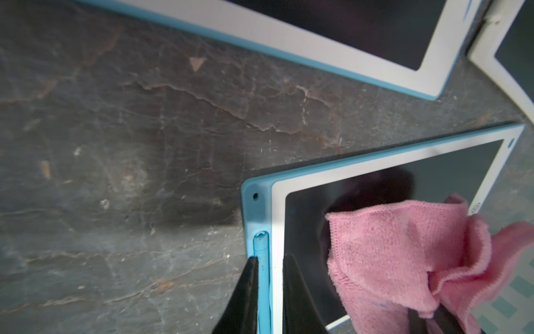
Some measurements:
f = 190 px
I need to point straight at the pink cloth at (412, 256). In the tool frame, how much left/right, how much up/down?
right by 10 cm, then down by 3 cm
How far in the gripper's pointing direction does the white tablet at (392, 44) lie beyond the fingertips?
about 5 cm
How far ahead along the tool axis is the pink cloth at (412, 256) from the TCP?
about 3 cm
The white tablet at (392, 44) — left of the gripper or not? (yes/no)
no
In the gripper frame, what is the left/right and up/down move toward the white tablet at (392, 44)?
right by 6 cm, then up by 10 cm
